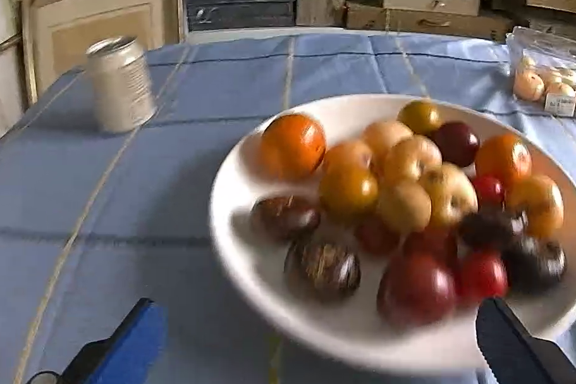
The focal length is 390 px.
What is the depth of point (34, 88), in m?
1.13
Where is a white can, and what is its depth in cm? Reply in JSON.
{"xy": [117, 69], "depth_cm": 31.7}
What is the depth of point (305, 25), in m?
1.26
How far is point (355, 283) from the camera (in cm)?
20.3
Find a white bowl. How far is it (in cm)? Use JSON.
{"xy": [349, 329], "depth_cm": 18.8}
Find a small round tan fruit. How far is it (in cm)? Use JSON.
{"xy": [402, 207], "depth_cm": 20.9}
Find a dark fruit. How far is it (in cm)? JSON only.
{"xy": [416, 292], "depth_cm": 17.4}
